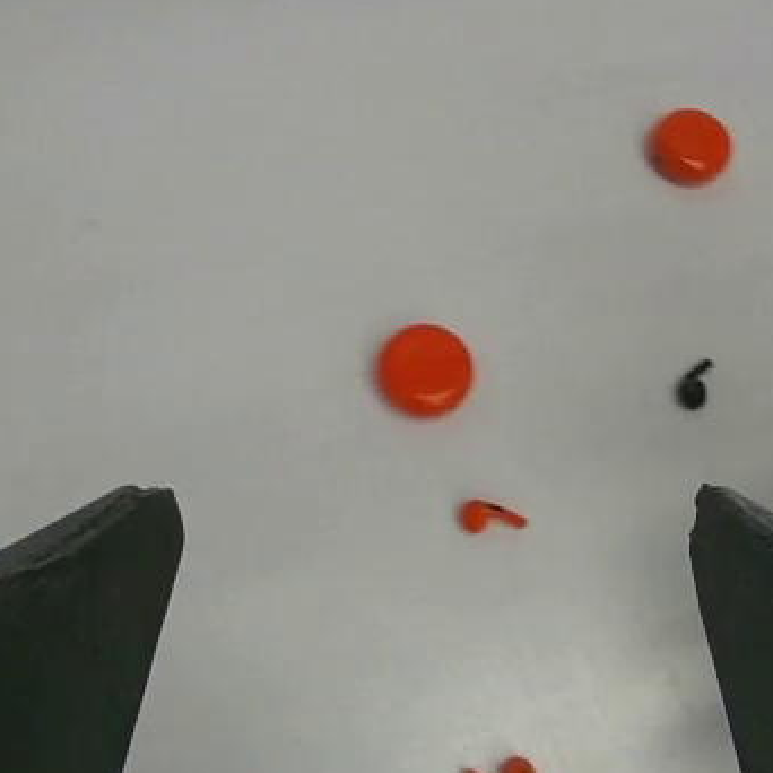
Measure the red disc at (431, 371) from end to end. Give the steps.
Physical span ≈ 4.8 cm
Edges: (378, 371), (473, 371)
Span in pixels = 473 − 378 = 95 px
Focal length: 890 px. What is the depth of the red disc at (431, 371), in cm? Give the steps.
Depth = focal length × physical span / span in pixels = 890 × 4.8 / 95 = 45.0 cm
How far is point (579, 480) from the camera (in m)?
0.453
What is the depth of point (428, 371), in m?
0.446
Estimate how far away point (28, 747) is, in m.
0.098
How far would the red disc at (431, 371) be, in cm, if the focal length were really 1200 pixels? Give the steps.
Depth = focal length × physical span / span in pixels = 1200 × 4.8 / 95 = 60.6 cm
